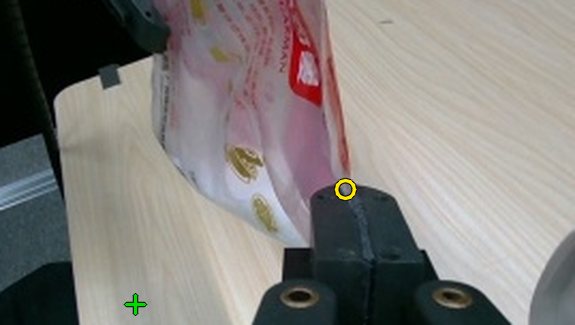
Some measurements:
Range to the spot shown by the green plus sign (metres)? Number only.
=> 0.332
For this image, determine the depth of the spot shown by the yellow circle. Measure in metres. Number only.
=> 0.117
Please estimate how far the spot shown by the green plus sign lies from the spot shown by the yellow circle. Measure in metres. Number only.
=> 0.266
